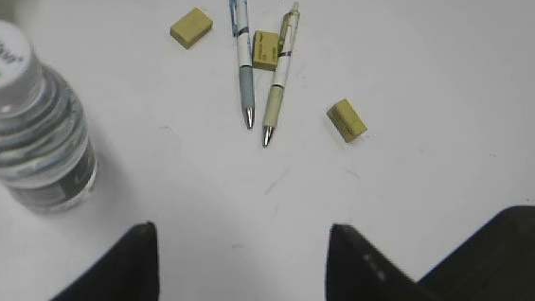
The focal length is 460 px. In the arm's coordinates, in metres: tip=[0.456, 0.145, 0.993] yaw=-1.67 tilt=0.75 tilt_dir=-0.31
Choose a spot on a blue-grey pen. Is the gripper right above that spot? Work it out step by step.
Blue-grey pen: pixel (241, 55)
Where the gripper would land: (175, 291)
Offset right in the picture ≈ 0.046 m
Offset up in the picture ≈ 0.193 m
Picture right, in the arm's axes = (cos(yaw), sin(yaw)) = (cos(-1.67), sin(-1.67)) = (-0.099, -0.995)
Picture up, in the arm's axes = (-sin(yaw), cos(yaw)) = (0.995, -0.099)
Move = offset right * picture right + offset up * picture up = 0.046 * (-0.099, -0.995) + 0.193 * (0.995, -0.099) = (0.187, -0.065) m
Target = tip + move = (0.456, 0.145) + (0.187, -0.065) = (0.643, 0.080) m
Distance to move = sqrt(0.187^2 + (-0.065)^2) = 0.198 m
Lined up (within 0.02 m)? 0.198 >= 0.02, so no
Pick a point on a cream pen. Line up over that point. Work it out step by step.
Cream pen: pixel (278, 77)
Where the gripper would land: (175, 291)
Offset right in the picture ≈ 0.078 m
Offset up in the picture ≈ 0.175 m
Picture right, in the arm's axes = (cos(yaw), sin(yaw)) = (cos(-1.67), sin(-1.67)) = (-0.099, -0.995)
Picture up, in the arm's axes = (-sin(yaw), cos(yaw)) = (0.995, -0.099)
Move = offset right * picture right + offset up * picture up = 0.078 * (-0.099, -0.995) + 0.175 * (0.995, -0.099) = (0.166, -0.095) m
Target = tip + move = (0.456, 0.145) + (0.166, -0.095) = (0.622, 0.050) m
Distance to move = sqrt(0.166^2 + (-0.095)^2) = 0.191 m
Lined up to begin with (within 0.02 m)? 0.191 >= 0.02, so no
